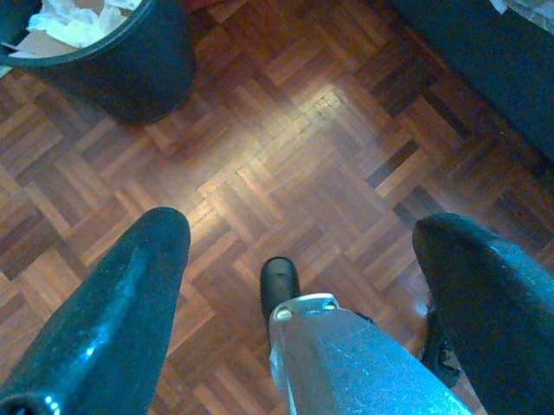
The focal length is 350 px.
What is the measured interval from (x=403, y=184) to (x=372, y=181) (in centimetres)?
5.9

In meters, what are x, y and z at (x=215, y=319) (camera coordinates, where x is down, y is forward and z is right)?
(0.199, 0.620, -0.111)

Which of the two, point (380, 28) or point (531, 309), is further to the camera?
point (380, 28)

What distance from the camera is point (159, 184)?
25.34 inches

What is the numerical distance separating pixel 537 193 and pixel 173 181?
689 mm

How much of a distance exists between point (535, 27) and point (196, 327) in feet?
2.263

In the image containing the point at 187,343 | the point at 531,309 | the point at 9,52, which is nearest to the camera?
the point at 531,309

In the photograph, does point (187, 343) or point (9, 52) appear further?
point (187, 343)

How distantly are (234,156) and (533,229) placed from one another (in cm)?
58.1

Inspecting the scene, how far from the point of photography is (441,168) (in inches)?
25.60

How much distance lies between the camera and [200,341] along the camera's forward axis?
61.6cm

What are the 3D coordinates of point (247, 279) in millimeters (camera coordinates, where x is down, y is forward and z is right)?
(129, 627, -56)

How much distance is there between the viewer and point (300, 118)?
65.7 centimetres

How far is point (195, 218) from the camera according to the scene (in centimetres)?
63.9

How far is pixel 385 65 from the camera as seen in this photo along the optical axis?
0.667m

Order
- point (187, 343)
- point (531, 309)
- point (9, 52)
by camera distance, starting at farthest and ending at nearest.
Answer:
point (187, 343) → point (9, 52) → point (531, 309)

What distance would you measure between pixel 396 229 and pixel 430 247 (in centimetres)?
57.3

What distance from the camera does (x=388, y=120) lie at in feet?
2.157

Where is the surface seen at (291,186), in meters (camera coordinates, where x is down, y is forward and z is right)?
(-0.042, 0.644, 0.025)

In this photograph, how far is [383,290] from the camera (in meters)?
0.627

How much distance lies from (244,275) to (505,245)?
0.576m

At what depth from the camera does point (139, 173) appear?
0.648m

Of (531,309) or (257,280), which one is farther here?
(257,280)
